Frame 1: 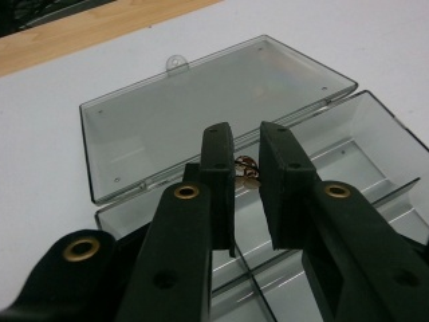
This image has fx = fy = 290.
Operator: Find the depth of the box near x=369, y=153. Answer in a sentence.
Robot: From the lens, the box near x=369, y=153 is about 20.5 cm away.
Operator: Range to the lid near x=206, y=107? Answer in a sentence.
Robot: Looking through the camera, the lid near x=206, y=107 is about 24.4 cm away.
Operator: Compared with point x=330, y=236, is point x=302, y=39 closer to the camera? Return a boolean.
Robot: false
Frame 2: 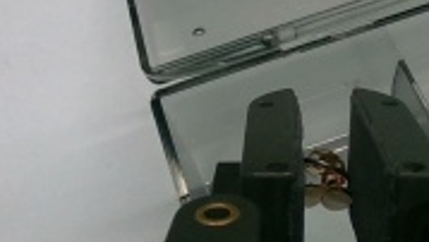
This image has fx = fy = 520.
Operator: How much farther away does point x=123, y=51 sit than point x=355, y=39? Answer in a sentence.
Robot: Point x=123, y=51 sits deeper in the scene than point x=355, y=39, by 5.3 cm.
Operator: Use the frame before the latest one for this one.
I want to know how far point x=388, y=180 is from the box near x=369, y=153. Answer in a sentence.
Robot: A straight line from point x=388, y=180 to the box near x=369, y=153 would be 2.2 cm long.
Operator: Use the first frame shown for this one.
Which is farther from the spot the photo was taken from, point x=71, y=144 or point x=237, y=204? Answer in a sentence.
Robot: Comparing how far point x=71, y=144 and point x=237, y=204 are from the camera, the farther is point x=71, y=144.
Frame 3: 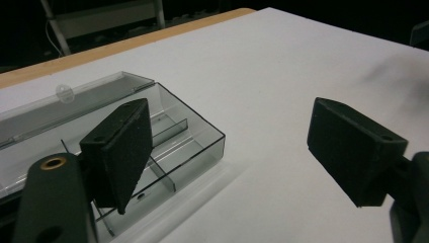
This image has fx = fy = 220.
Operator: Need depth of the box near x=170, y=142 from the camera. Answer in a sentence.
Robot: The box near x=170, y=142 has a depth from the camera of 25.1 cm.
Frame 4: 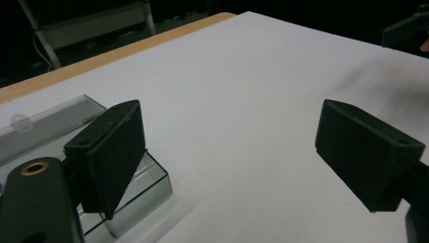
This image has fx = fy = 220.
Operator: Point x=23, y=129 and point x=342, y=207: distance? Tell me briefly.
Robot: Straight-line distance, point x=23, y=129 to point x=342, y=207: 40.4 cm.
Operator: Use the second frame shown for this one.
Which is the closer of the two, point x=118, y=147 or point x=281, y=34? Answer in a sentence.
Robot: Of point x=118, y=147 and point x=281, y=34, the one in front from the camera's view is point x=281, y=34.
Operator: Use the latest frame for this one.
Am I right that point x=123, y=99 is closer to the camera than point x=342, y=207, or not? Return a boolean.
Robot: false
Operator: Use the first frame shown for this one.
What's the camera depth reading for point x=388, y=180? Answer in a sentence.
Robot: From the lens, point x=388, y=180 is about 19.8 cm away.
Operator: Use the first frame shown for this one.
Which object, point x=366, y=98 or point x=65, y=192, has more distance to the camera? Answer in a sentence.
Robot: Seen from the camera, of point x=366, y=98 and point x=65, y=192 the further one is point x=65, y=192.
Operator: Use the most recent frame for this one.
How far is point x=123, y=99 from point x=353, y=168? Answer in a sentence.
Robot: Measured in 3D, the distance from point x=123, y=99 to point x=353, y=168 is 33.3 cm.
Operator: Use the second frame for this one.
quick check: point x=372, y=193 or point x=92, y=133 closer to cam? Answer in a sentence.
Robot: Of point x=372, y=193 and point x=92, y=133, nearest the camera position is point x=372, y=193.
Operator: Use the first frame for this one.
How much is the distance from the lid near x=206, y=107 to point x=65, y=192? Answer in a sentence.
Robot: The distance of the lid near x=206, y=107 from point x=65, y=192 is about 12.7 cm.
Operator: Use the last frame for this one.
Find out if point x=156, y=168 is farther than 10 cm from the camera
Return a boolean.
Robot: true
